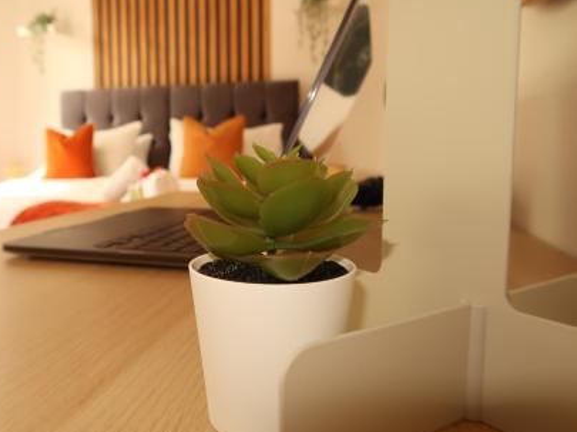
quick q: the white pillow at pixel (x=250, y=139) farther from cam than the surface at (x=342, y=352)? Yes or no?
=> Yes
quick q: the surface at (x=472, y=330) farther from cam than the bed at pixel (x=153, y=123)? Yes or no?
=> No
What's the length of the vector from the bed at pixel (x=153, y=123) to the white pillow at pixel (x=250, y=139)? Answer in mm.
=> 770mm
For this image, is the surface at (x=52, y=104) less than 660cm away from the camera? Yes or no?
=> Yes
